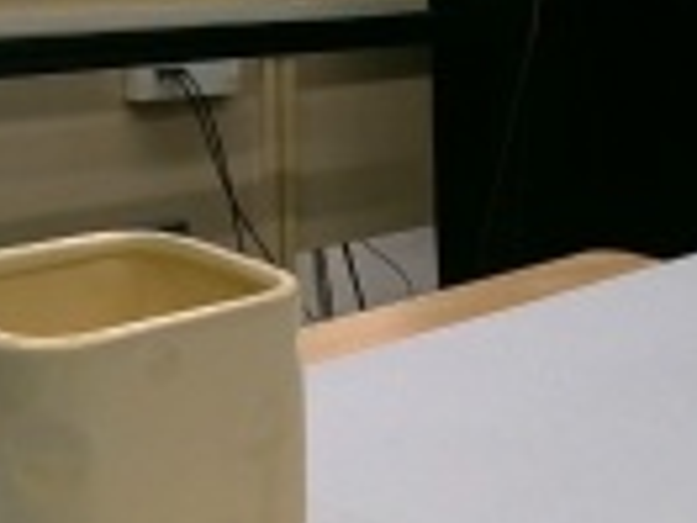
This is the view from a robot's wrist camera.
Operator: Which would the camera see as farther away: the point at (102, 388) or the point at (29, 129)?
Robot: The point at (29, 129)
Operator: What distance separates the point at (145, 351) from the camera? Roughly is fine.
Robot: 244 mm
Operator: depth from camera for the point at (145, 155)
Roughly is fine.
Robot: 1675 mm
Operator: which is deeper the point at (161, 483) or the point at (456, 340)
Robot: The point at (456, 340)
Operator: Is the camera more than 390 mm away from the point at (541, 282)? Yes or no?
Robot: Yes
